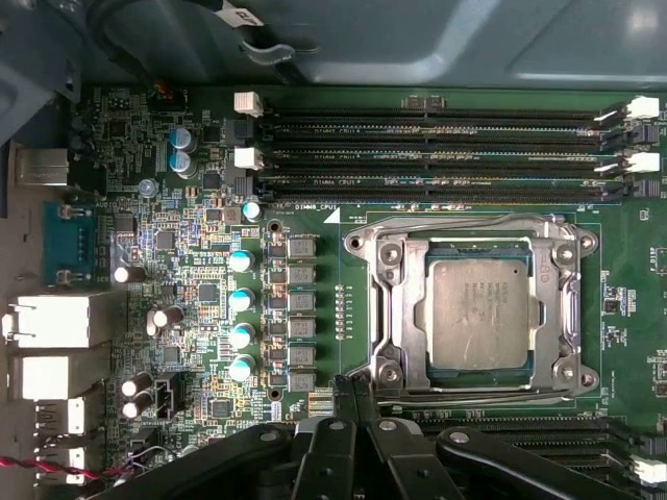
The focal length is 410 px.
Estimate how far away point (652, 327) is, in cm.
17.1
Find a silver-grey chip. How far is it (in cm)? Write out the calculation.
Pixel: (299, 327)
Edges: (288, 328), (315, 328)
Span in the image = 315 - 288 = 27 px
True span ≈ 1.0 cm
Distance from the camera = focal length · true span / span in the image = 410 · 1.0 / 27 = 15.2 cm
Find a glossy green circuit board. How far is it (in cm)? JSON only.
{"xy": [623, 339], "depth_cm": 17.0}
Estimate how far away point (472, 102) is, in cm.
16.9
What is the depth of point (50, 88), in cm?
11.6
